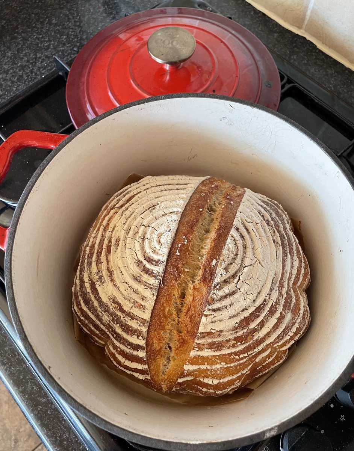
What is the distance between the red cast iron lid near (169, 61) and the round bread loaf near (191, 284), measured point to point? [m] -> around 0.238 m
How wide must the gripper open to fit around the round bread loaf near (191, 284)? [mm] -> around 218 mm
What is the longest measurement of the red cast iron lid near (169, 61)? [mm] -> around 231 mm
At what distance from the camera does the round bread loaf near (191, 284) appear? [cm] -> around 48.3 cm
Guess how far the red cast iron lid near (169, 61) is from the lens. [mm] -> around 530 mm
